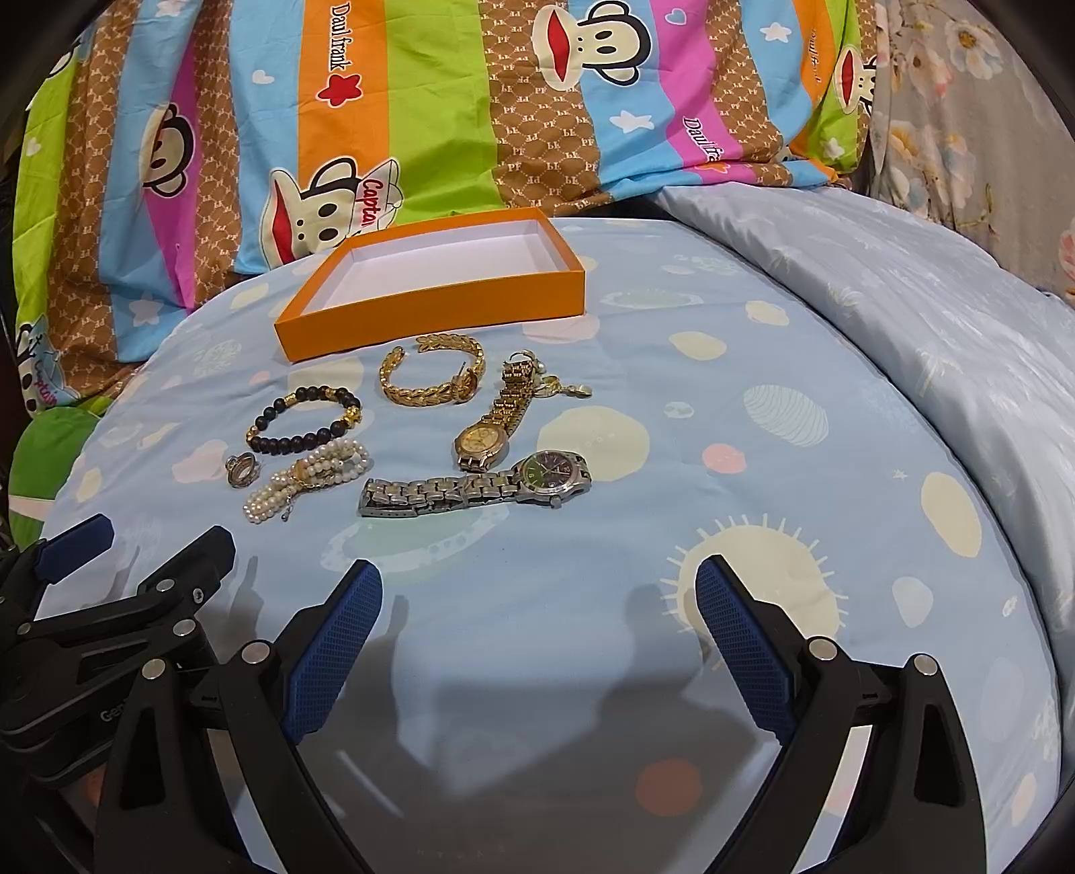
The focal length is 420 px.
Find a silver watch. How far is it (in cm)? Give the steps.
Position in the image: (550, 474)
Opposite edges: (363, 490), (590, 476)
Size in the image = sqrt((590 - 363)**2 + (490 - 476)**2) = 227 px
Real size ~ 8.9 cm
Distance = focal length * real size / size in the image = 420 * 8.9 / 227 = 16.5 cm
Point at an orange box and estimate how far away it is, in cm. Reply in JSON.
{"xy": [483, 268], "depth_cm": 33.1}
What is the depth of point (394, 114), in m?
0.41
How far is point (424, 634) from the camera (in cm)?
12.3
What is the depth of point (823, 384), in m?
0.20
